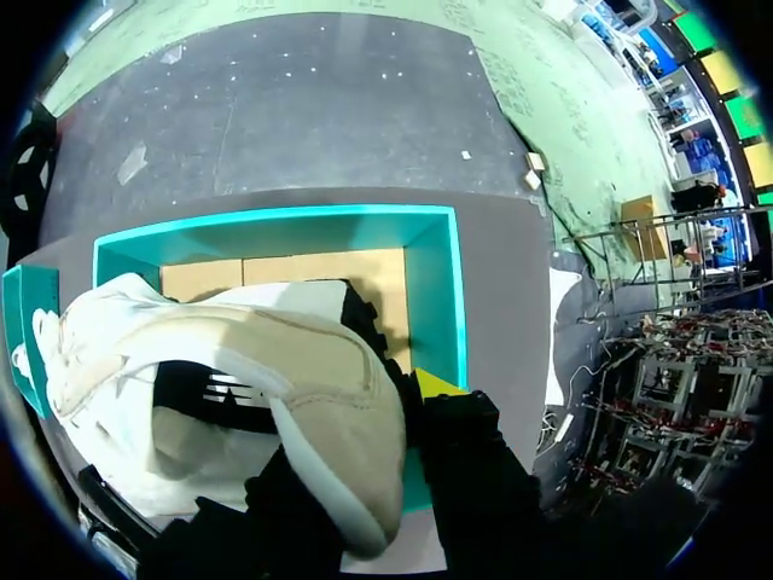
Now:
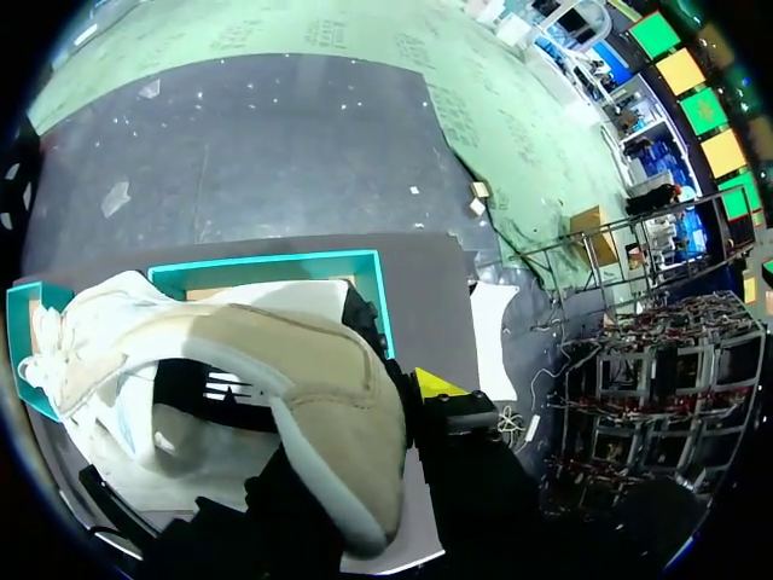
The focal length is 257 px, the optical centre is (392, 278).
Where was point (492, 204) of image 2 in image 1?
[547, 179]
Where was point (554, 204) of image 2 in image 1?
[608, 188]
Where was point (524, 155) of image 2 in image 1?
[578, 132]
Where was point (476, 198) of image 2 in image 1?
[531, 170]
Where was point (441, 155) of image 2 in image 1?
[494, 120]
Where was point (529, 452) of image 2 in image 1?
[556, 453]
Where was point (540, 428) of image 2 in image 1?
[571, 428]
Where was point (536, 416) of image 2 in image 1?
[570, 415]
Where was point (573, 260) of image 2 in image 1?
[622, 250]
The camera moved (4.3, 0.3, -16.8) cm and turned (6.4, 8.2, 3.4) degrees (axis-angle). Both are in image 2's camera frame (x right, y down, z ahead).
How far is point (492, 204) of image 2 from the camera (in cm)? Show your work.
Match in image 1: (547, 179)
Lens distortion: too large to triangulate
Estimated depth ≈ 179.1 cm
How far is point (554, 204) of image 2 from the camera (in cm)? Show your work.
Match in image 1: (608, 188)
Lens distortion: too large to triangulate
Estimated depth ≈ 222.4 cm
